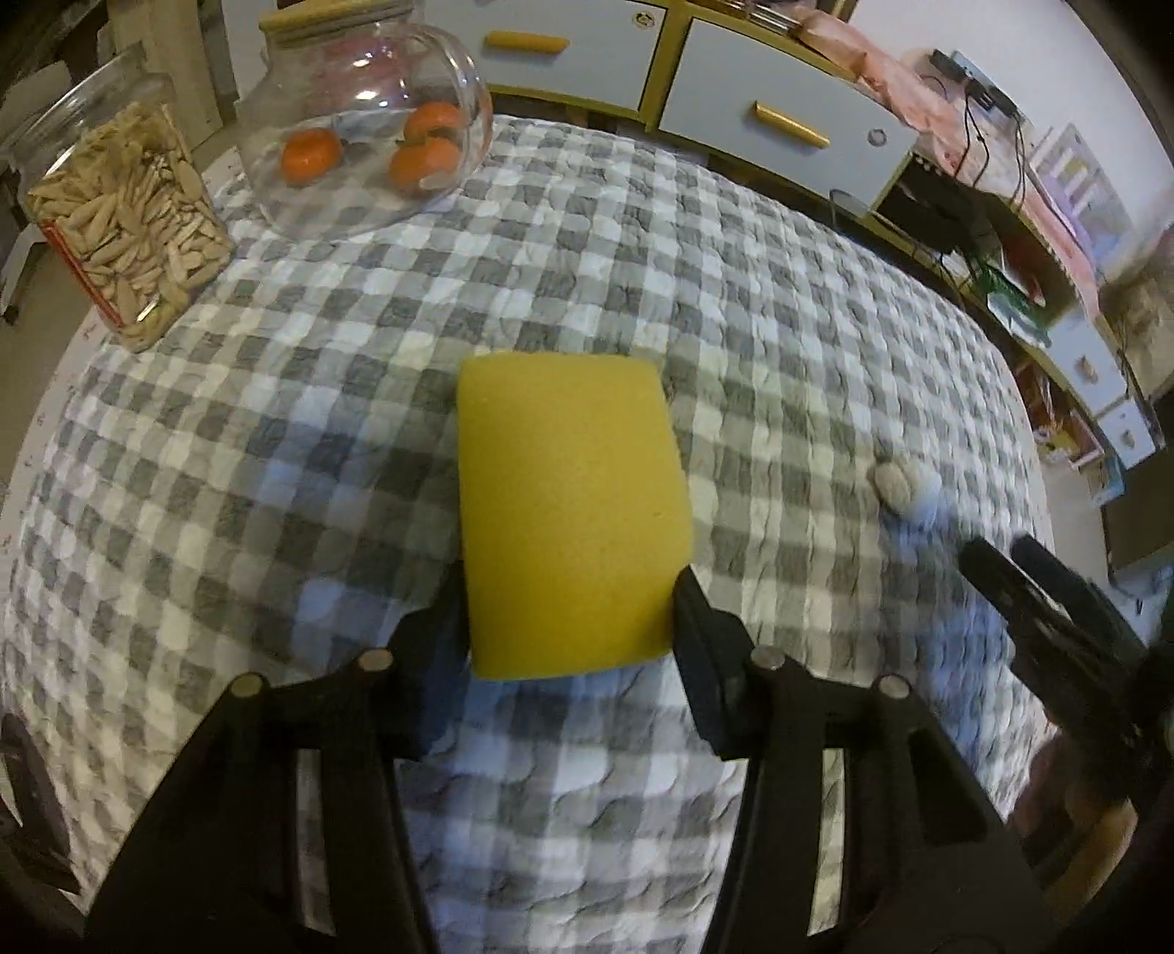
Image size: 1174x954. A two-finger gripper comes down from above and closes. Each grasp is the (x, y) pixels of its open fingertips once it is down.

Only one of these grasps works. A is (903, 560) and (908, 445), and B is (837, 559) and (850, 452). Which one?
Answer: A

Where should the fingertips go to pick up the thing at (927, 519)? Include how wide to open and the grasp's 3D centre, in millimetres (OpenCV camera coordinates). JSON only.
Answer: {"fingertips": [[901, 453], [902, 542]], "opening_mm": 49, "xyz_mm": [163, 17, 175]}

